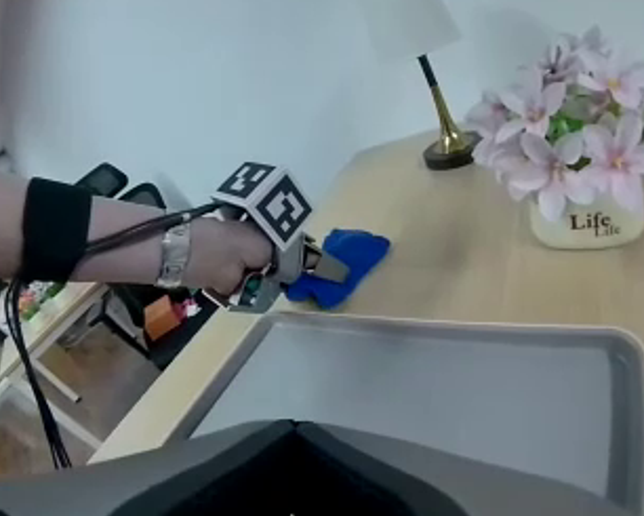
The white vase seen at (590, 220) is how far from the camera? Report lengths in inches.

10.2 in

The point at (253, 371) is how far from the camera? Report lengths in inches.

13.6 in

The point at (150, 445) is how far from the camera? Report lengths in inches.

12.7 in

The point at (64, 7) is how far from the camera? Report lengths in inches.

43.6 in

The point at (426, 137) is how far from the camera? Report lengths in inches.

30.7 in

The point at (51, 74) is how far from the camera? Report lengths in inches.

58.6 in

